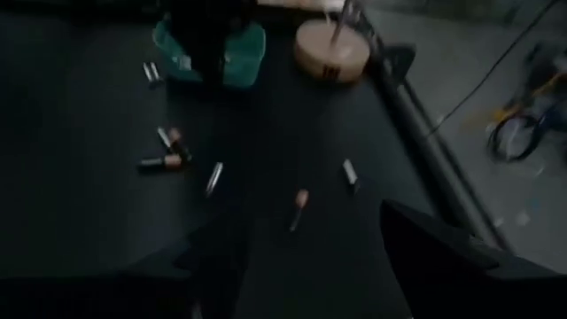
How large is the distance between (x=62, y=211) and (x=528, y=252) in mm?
1899

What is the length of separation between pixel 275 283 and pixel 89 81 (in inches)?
14.72

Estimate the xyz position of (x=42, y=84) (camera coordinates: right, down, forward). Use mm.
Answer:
(-329, -103, 383)

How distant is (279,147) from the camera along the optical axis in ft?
1.315

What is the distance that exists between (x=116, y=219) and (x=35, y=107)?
0.199 meters

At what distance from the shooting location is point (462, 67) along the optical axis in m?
2.430

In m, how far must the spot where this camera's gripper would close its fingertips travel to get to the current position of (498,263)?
0.060

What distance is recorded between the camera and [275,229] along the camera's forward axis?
0.328 m

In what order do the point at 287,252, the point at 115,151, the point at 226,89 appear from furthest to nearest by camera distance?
1. the point at 226,89
2. the point at 115,151
3. the point at 287,252

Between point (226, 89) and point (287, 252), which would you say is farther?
point (226, 89)

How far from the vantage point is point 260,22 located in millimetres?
570

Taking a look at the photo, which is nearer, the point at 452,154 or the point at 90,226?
the point at 90,226

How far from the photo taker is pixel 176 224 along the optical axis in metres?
0.309

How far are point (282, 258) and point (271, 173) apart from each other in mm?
110

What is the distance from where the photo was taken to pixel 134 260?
280mm

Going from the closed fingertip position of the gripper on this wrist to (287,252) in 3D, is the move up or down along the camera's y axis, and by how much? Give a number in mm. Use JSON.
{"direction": "down", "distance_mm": 82}

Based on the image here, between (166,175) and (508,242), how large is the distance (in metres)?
1.732

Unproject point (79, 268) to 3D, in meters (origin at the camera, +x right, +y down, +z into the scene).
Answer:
(-0.194, 0.100, 0.267)

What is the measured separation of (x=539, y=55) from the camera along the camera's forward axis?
268.1 centimetres

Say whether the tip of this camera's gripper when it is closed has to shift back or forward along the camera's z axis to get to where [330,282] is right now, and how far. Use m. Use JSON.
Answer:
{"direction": "forward", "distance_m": 0.196}

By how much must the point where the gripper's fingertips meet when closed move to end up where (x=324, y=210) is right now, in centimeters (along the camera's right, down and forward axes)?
(3.7, 4.2, 24.6)

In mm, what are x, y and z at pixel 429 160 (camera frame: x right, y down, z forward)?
(210, 0, 421)

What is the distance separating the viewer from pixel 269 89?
46.7 centimetres

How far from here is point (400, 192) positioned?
0.395 metres

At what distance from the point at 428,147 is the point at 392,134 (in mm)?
58

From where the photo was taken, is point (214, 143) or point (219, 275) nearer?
point (219, 275)

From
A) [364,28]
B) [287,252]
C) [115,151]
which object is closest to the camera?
[287,252]
